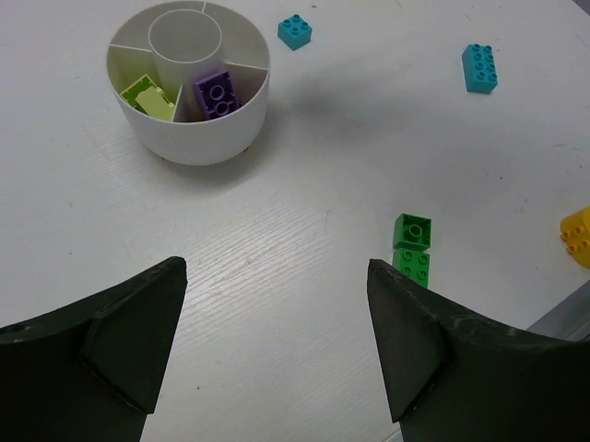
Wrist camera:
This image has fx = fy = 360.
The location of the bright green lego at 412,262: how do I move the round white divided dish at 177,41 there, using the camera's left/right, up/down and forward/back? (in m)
right: 0.225; down: 0.205; forward: 0.033
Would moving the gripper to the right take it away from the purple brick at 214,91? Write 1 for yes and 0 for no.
1
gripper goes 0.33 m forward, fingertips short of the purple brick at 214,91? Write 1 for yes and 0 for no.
0
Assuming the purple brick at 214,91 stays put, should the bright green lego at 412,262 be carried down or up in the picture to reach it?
up
